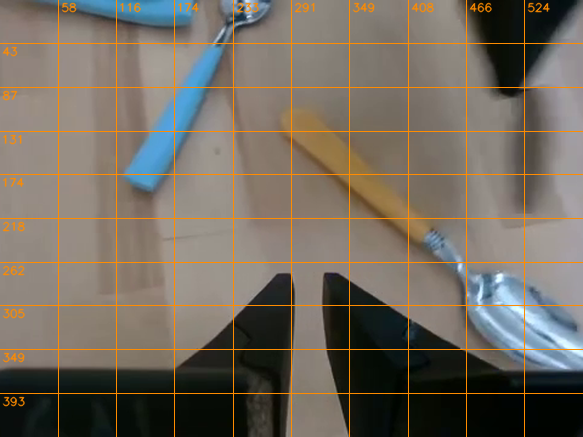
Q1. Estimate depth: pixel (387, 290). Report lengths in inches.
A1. 7.7

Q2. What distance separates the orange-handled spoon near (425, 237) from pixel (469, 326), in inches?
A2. 2.0

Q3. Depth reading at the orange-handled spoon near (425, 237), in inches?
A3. 8.0

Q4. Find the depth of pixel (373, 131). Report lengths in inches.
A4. 8.8

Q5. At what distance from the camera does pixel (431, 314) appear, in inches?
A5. 7.8

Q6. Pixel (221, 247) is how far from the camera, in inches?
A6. 7.1

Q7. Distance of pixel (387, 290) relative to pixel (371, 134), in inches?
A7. 3.4

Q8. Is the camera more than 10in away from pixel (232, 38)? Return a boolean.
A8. False

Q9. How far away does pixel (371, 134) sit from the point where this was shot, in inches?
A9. 8.8

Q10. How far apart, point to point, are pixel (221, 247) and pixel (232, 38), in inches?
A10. 4.7

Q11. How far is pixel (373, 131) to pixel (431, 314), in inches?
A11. 4.0

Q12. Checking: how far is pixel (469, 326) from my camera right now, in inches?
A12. 8.0

